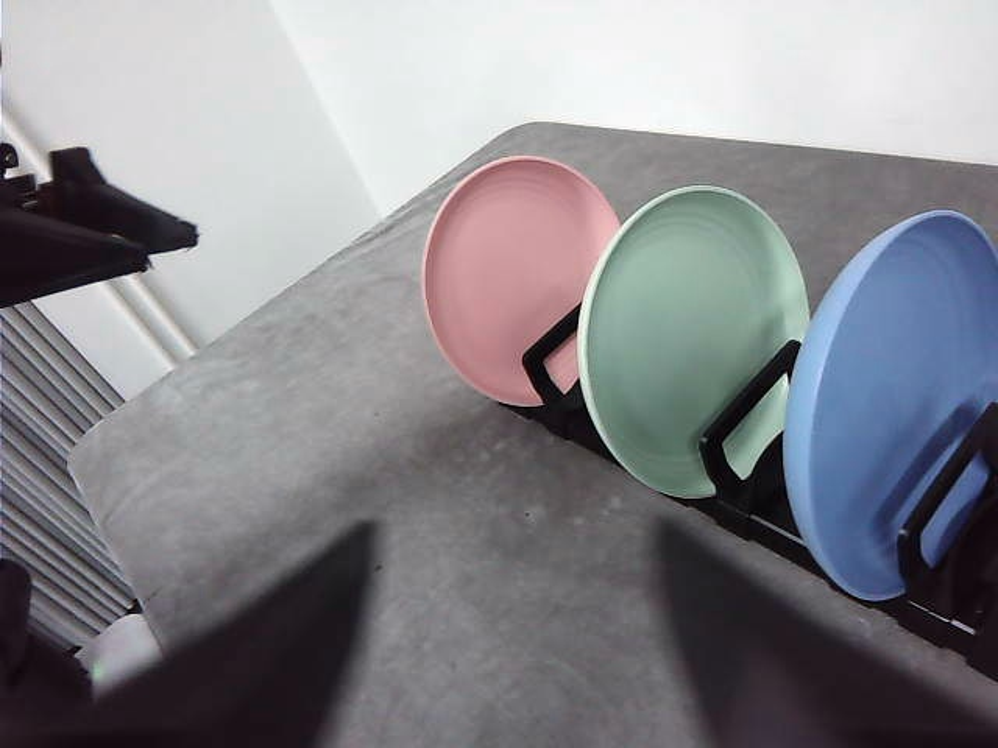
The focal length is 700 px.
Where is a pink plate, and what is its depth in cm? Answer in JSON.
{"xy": [518, 273], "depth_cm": 58.8}
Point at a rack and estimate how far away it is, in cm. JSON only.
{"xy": [769, 490], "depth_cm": 45.7}
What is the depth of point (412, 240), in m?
0.919
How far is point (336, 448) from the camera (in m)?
0.661
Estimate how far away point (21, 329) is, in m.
1.343
